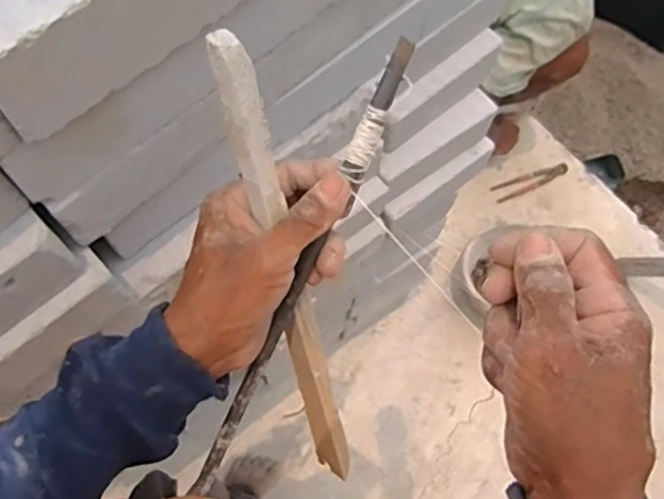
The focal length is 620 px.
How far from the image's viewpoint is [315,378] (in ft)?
1.42

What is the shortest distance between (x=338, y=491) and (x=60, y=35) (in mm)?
1272

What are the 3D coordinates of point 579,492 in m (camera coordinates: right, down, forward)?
(0.100, 0.098, 0.255)

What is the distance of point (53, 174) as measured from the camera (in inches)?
16.49

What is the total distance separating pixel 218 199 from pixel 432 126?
0.55 meters

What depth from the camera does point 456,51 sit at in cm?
80.2

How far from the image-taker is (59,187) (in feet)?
1.42

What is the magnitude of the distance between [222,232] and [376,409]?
1.22 metres

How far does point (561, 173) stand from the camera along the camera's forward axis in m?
1.77

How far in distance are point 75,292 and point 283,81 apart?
25.4cm

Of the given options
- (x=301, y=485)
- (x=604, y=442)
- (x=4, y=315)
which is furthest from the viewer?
(x=301, y=485)

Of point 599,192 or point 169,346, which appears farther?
point 599,192

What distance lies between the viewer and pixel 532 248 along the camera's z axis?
0.29 metres

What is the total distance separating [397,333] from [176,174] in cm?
106.6

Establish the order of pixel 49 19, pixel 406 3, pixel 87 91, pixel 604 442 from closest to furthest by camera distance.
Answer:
pixel 604 442 → pixel 49 19 → pixel 87 91 → pixel 406 3

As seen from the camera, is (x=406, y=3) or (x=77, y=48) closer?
(x=77, y=48)

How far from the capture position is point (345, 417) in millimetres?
1478

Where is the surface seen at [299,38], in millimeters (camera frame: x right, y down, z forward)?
(-28, -178, 523)

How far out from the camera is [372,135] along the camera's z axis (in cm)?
34.1

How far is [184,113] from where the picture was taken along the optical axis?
0.48 meters

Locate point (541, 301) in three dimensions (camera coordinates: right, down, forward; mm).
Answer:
(92, 23, 277)

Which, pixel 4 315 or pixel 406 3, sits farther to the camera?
pixel 406 3

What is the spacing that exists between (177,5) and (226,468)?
1.25m
